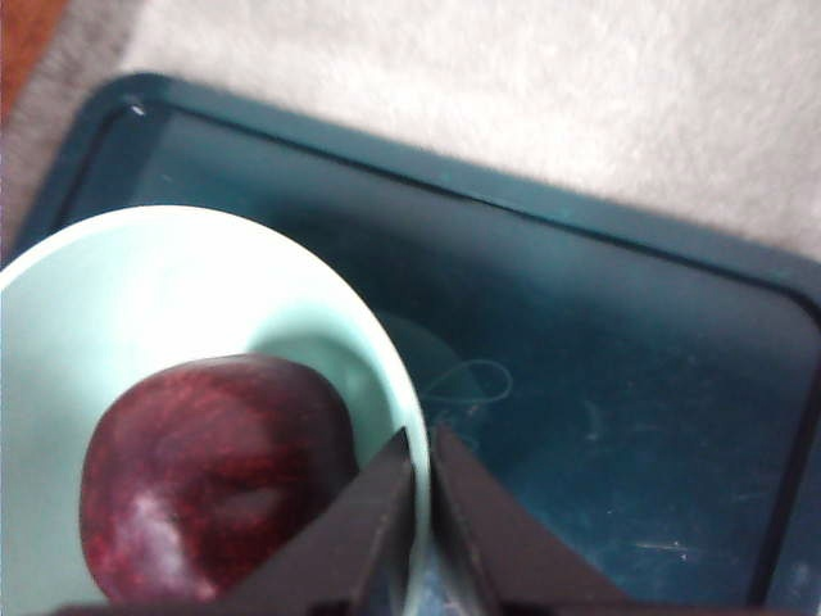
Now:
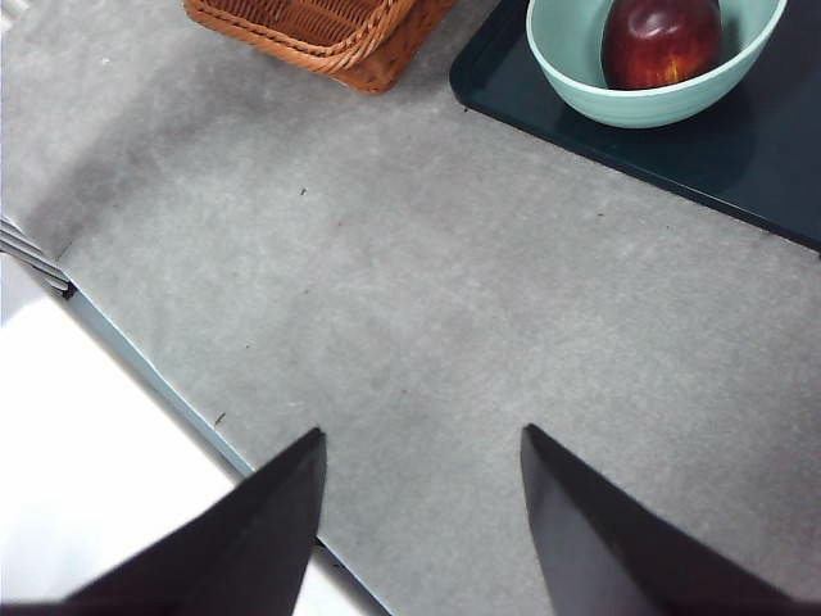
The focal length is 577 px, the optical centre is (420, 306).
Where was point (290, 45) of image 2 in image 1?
out of view
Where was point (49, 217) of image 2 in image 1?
out of view
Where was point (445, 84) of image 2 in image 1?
out of view
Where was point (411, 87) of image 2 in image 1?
out of view
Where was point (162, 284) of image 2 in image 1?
out of view
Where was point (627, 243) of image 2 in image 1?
out of view
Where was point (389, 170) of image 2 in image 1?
out of view
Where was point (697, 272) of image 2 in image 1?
out of view
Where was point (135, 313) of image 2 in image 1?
out of view
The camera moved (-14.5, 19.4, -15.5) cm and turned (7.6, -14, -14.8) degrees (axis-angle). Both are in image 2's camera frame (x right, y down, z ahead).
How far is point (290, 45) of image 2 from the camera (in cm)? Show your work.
Match in image 1: out of view, so can't triangulate
Depth by eye: about 35.9 cm
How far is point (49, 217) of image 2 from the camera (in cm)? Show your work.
Match in image 1: out of view, so can't triangulate
Depth by eye: about 47.7 cm
